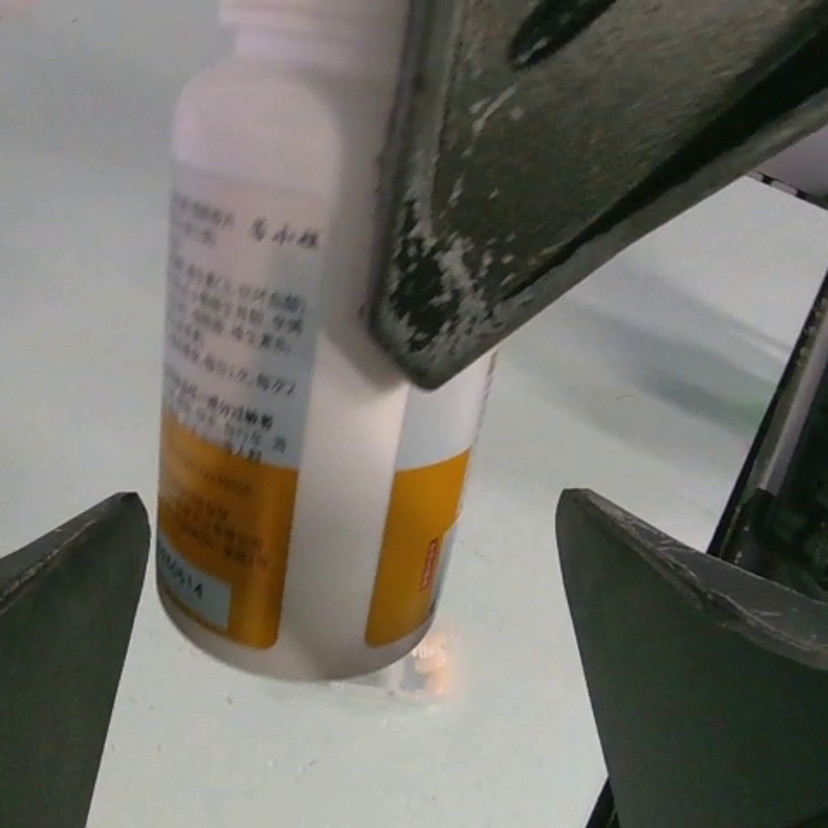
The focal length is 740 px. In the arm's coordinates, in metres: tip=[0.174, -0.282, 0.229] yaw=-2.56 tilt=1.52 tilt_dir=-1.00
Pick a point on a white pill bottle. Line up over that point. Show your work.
White pill bottle: at (314, 452)
Going straight down, the gripper lands at: (351, 509)
Error right in the picture ≈ -0.008 m
Error up in the picture ≈ -0.021 m (measured in the arm's xy plane; from this camera angle, the point appears above the landing spot)
Picture right, in the arm's axes = (cos(yaw), sin(yaw)) = (cos(-2.56), sin(-2.56)) = (-0.836, -0.549)
Picture up, in the arm's axes = (-sin(yaw), cos(yaw)) = (0.549, -0.836)
Move = error right * picture right + error up * picture up = -0.008 * (-0.836, -0.549) + (-0.021) * (0.549, -0.836) = (-0.005, 0.022) m
Target = tip + move = (0.174, -0.282) + (-0.005, 0.022) = (0.169, -0.260) m
Distance to move = sqrt((-0.005)^2 + 0.022^2) = 0.023 m
Lined up to begin with (within 0.02 m)? 0.023 >= 0.02, so no
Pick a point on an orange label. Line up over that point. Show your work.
Orange label: at (426, 487)
Going straight down, the gripper lands at: (351, 509)
Error right in the picture ≈ 0.008 m
Error up in the picture ≈ -0.021 m (measured in the arm's xy plane; from this camera angle, the point appears above the landing spot)
Picture right, in the arm's axes = (cos(yaw), sin(yaw)) = (cos(-2.56), sin(-2.56)) = (-0.836, -0.549)
Picture up, in the arm's axes = (-sin(yaw), cos(yaw)) = (0.549, -0.836)
Move = error right * picture right + error up * picture up = 0.008 * (-0.836, -0.549) + (-0.021) * (0.549, -0.836) = (-0.018, 0.013) m
Target = tip + move = (0.174, -0.282) + (-0.018, 0.013) = (0.156, -0.269) m
Distance to move = sqrt((-0.018)^2 + 0.013^2) = 0.022 m
Lined up to begin with (within 0.02 m)? 0.022 >= 0.02, so no
